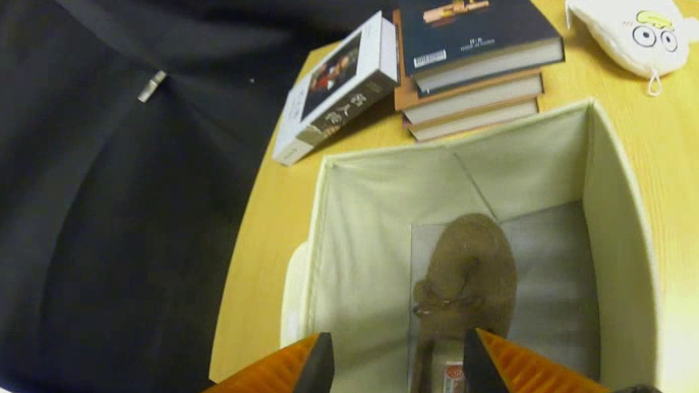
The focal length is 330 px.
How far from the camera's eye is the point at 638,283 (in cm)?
11.5

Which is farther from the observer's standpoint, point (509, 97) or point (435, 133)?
point (435, 133)

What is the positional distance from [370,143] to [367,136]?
0.02 metres

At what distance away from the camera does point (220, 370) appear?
1.562 ft

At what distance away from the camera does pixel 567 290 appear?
24.6cm

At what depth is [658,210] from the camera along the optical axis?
8.65 inches

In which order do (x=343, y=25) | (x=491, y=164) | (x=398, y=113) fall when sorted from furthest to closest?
(x=343, y=25), (x=398, y=113), (x=491, y=164)

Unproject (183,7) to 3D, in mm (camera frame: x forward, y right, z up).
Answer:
(638, -445, 543)

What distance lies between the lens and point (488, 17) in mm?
305

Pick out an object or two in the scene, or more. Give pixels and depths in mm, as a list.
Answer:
- white plush toy [633, 24]: 222 mm
- storage box [619, 234]: 149 mm
- boxed book [337, 86]: 449 mm

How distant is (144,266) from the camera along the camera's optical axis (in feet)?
2.49

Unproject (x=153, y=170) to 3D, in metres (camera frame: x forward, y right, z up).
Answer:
(0.819, -0.554, 0.085)

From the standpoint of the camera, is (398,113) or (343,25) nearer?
(398,113)

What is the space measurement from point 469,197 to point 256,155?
35.68 inches

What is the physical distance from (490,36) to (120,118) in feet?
3.02

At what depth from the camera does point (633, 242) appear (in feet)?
0.40

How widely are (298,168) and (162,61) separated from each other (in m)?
0.65

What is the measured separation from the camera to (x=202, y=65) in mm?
822
